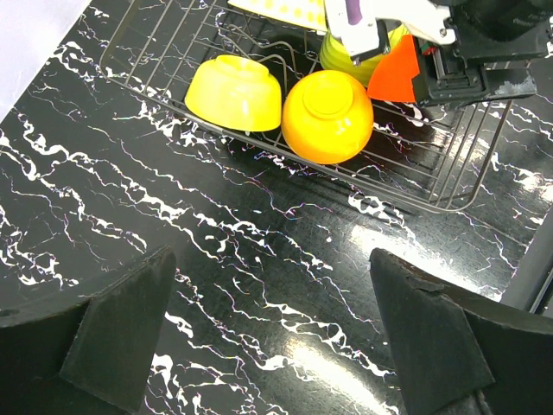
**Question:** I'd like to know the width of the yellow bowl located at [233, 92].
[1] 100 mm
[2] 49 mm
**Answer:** 1

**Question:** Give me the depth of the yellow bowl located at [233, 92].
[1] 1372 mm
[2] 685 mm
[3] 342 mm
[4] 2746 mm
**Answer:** 3

